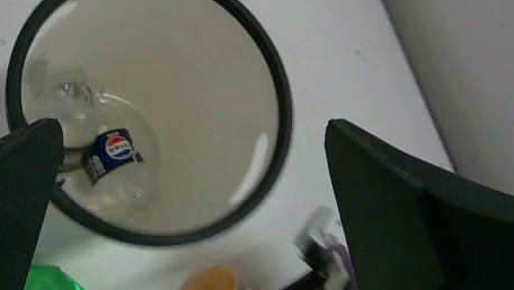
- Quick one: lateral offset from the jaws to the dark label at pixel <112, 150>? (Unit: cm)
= left by 9
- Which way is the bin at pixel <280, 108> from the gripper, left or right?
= right
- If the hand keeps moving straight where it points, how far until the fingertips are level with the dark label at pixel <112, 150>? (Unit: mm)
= 140
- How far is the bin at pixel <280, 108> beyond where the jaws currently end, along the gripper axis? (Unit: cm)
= 11
